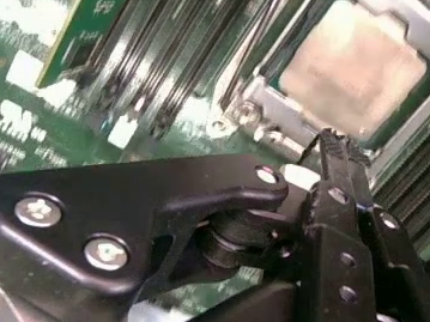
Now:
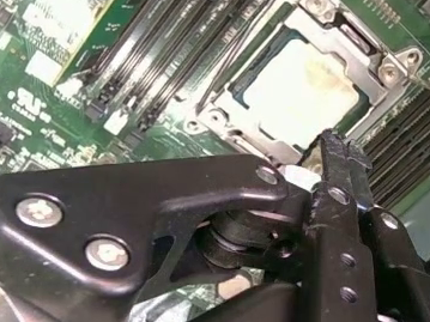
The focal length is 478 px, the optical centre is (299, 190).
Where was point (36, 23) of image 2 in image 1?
[11, 17]
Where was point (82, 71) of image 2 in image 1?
[72, 69]
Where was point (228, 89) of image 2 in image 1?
[258, 75]
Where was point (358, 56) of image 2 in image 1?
[422, 14]
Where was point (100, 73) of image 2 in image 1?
[97, 72]
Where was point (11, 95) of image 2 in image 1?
out of view
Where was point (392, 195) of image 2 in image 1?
out of view
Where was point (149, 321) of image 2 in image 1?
out of view
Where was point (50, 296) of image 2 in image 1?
on the gripper
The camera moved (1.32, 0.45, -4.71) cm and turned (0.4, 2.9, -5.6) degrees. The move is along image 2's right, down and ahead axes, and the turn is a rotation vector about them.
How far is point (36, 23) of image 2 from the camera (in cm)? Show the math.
Same point in image 1: (11, 17)
Lens distortion: too large to triangulate
Depth by eye ~ 20.2 cm
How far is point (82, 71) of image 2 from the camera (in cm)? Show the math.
Same point in image 1: (72, 69)
Lens distortion: small
Without the rotation = (72, 69) rotated by (-0.4, -2.9, 5.6) degrees = (55, 46)
Disparity in x = 55 - 82 = -27 px
Pixels from centre = 55 - 299 = -244 px
Depth = (focal length * move right - pixels from centre * move ahead) / disparity = (478 * 1.32 - (-244) * (-4.71)) / (-27) = (630.96 - 1149.24) / (-27) = -518.28 / (-27) = 19.2 cm
